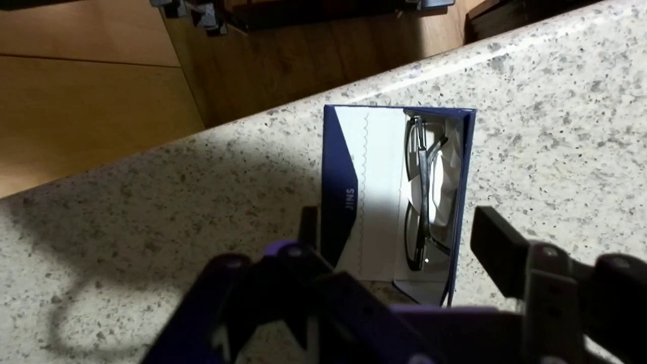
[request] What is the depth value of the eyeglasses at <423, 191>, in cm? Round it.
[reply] 31
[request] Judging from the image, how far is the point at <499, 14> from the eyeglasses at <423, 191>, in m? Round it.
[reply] 0.84
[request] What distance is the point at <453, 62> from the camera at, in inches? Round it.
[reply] 12
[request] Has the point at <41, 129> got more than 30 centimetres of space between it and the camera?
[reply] Yes.
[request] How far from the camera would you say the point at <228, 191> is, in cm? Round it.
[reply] 35
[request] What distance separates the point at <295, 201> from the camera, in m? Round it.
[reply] 0.35
